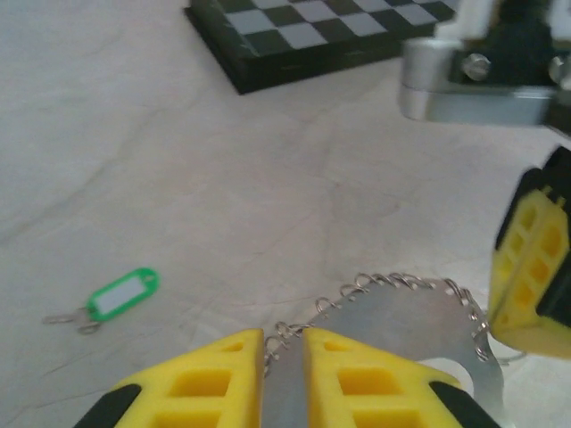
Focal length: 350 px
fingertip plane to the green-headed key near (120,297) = 117 mm
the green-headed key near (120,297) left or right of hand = left
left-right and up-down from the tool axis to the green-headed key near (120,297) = 107 mm to the left and 79 mm down
